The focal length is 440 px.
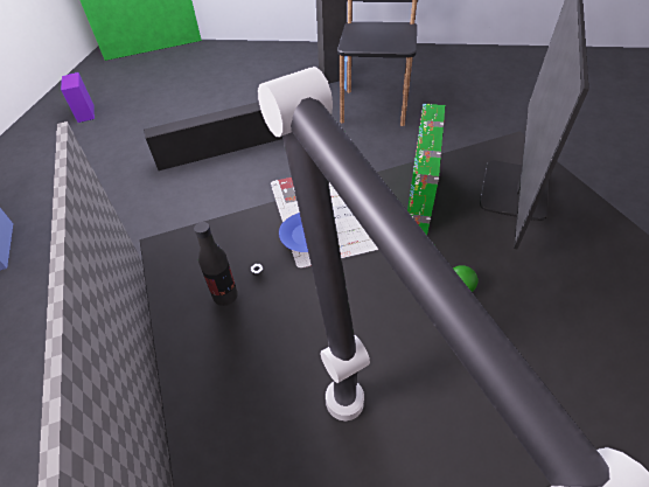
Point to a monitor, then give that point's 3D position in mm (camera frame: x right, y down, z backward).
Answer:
(544,122), at (490, -270, -995)

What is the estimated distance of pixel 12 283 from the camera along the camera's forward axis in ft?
6.620

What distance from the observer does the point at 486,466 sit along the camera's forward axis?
767 mm

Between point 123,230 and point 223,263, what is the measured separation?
1.194ft

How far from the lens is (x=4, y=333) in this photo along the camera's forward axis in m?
1.833

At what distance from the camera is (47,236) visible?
2219 mm

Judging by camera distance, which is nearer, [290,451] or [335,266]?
[335,266]

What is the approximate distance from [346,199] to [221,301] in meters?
0.664

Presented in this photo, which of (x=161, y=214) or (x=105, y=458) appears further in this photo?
(x=161, y=214)

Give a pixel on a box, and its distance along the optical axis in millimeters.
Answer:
(426, 165), 1020 millimeters

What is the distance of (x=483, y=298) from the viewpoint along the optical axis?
1.004 meters

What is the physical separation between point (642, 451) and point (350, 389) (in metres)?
0.523

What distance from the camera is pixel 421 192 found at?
103.7 centimetres

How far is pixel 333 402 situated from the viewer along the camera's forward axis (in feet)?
2.676

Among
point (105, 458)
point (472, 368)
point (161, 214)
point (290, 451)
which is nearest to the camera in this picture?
point (472, 368)

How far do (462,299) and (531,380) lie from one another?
0.078 metres

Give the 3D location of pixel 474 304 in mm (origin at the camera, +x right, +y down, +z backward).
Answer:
(123, 50, -363)

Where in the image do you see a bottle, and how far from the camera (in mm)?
(215, 266), 911 mm

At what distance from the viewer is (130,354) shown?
0.829m

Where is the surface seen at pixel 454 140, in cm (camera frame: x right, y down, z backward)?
(77.4, -61.1, -264.1)
